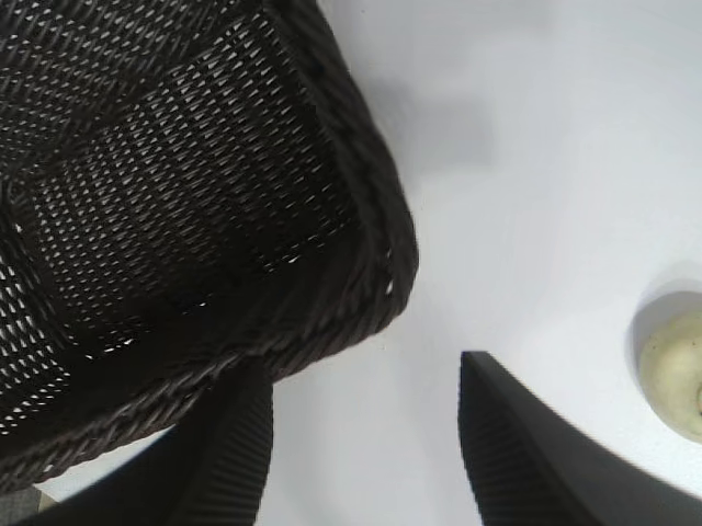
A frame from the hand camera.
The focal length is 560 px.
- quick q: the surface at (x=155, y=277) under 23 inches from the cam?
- Yep
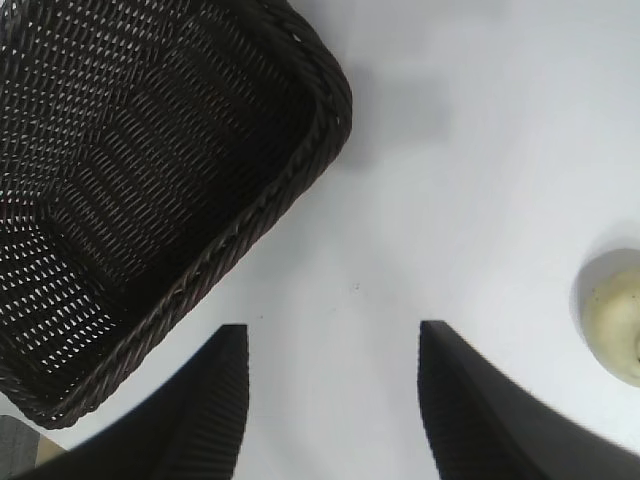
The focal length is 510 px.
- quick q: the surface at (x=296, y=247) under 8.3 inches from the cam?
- Nope
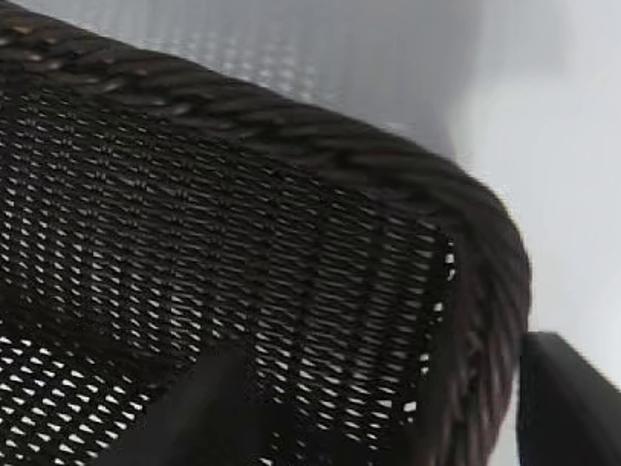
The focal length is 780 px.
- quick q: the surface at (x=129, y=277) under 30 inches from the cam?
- Yep
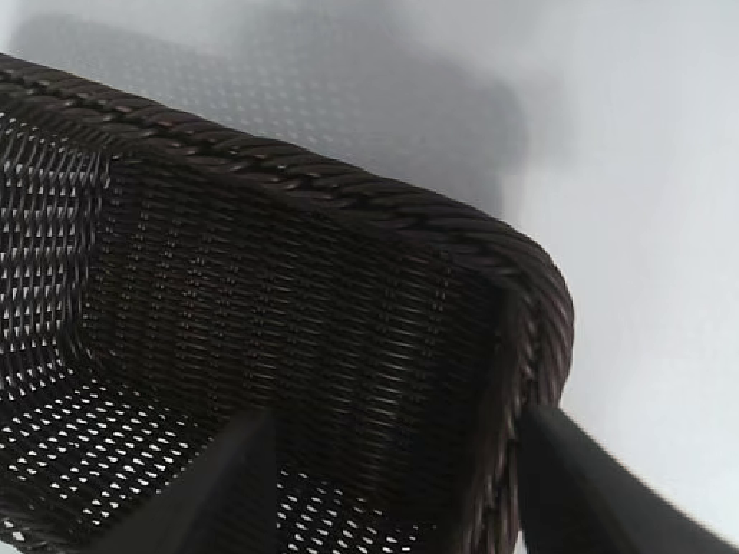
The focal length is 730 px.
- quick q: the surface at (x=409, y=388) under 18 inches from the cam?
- Yep
